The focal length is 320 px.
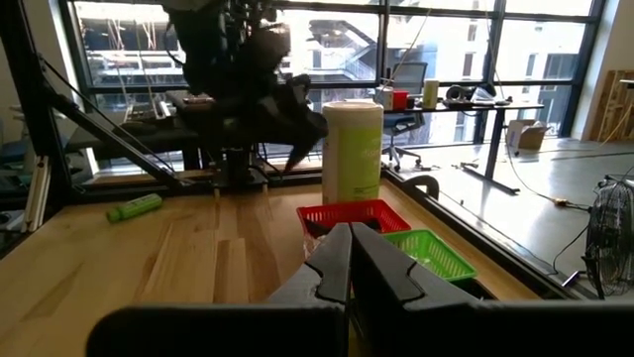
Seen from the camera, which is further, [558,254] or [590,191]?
[590,191]

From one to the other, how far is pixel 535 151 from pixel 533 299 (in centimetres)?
432.5

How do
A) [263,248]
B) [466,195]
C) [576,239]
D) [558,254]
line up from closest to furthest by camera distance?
[263,248] < [558,254] < [576,239] < [466,195]

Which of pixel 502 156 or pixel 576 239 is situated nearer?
pixel 576 239

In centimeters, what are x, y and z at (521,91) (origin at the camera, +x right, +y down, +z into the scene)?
(254.9, -112.2, 410.6)

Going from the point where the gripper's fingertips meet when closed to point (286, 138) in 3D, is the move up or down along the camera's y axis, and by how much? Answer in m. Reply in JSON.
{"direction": "up", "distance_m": 0.068}

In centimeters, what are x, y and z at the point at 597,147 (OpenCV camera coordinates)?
(373.8, -43.0, 433.7)

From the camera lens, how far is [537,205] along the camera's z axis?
106.05 inches

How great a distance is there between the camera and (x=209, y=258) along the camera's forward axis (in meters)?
0.486

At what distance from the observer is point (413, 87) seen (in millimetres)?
3587

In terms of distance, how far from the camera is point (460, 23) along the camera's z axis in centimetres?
358.8

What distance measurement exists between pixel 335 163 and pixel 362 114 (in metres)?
0.092

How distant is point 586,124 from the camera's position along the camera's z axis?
4.245 meters

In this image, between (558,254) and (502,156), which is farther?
(502,156)

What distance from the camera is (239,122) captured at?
1.223 feet

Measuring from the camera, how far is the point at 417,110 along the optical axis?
2529mm

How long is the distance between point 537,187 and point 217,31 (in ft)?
11.064

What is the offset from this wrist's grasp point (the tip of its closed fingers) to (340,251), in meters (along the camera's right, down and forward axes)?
(-0.006, 0.000, -0.029)

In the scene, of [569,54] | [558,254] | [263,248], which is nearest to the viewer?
[263,248]

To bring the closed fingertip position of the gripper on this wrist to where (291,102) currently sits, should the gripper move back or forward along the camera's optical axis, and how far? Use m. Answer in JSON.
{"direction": "forward", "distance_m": 0.307}

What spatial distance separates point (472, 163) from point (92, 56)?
3951 millimetres

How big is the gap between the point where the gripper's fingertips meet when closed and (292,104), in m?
0.331

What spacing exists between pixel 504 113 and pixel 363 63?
1.501 metres

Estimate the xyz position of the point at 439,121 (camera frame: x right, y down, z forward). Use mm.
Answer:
(1382, -685, 3832)

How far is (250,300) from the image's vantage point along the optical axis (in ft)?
1.306

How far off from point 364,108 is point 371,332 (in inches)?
18.26

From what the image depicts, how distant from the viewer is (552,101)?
4.270m
